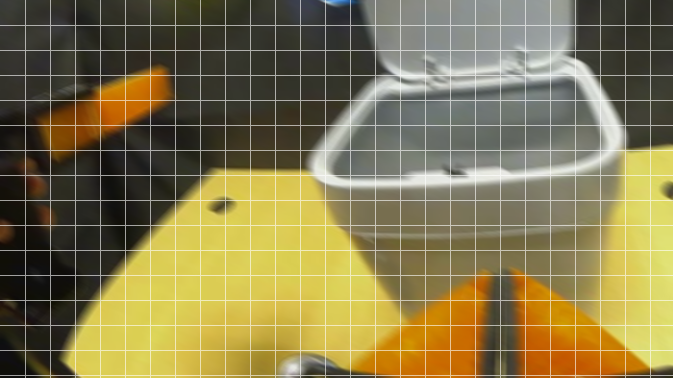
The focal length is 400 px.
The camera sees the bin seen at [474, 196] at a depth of 189 millimetres.
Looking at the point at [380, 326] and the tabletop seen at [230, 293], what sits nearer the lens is the point at [380, 326].
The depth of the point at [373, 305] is 463 millimetres.
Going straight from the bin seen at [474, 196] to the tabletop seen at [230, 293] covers 472 millimetres.
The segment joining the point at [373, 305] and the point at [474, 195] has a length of 318 millimetres.
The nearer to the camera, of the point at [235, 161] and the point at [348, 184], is the point at [348, 184].
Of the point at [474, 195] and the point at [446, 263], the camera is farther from the point at [446, 263].
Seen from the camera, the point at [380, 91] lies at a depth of 342 millimetres.
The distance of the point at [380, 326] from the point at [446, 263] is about 231 millimetres.
